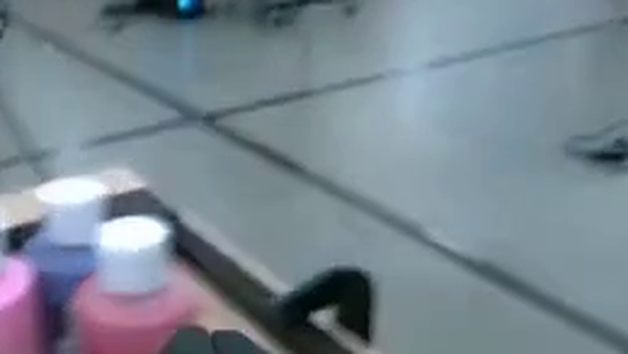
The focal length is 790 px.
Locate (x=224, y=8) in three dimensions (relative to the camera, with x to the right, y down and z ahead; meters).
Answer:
(-0.601, -1.098, 5.243)

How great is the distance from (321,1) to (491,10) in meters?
1.031

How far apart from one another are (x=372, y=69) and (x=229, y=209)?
170.1 centimetres

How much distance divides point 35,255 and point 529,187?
2.674 m

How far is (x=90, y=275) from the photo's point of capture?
32.5cm

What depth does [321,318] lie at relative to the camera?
0.528m

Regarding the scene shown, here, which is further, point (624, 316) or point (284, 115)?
point (284, 115)

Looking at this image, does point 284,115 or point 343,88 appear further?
point 343,88

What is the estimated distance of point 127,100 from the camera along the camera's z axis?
3.603m

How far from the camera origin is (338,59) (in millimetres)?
4254

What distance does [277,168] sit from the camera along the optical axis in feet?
9.690

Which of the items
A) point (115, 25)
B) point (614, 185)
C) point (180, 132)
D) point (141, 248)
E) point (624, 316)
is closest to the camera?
point (141, 248)

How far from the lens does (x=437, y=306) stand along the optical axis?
86.10 inches

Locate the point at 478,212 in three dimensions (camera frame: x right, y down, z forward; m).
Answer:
(0.507, 0.118, 2.709)

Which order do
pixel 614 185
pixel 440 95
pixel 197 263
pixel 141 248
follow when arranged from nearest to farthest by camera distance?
pixel 141 248, pixel 197 263, pixel 614 185, pixel 440 95

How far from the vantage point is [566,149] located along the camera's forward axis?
3.195m

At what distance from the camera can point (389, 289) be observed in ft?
7.378

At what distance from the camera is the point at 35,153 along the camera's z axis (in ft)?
9.753

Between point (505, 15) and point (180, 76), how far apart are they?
2.171m

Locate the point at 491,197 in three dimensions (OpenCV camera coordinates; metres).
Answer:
(0.562, 0.074, 2.807)

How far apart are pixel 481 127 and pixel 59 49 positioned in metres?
2.378

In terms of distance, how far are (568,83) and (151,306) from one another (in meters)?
3.805

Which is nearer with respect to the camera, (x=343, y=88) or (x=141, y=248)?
(x=141, y=248)
